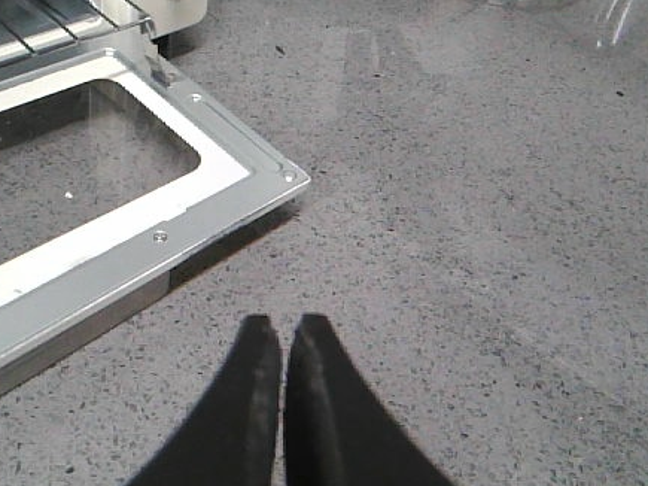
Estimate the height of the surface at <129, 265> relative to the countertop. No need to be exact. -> Around 3 centimeters.
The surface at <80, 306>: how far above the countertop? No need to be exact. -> Around 3 centimeters.
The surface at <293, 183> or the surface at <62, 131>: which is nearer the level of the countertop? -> The surface at <62, 131>.
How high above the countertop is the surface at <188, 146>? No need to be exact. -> Around 3 centimeters.
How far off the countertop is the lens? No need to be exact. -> Around 27 centimeters.
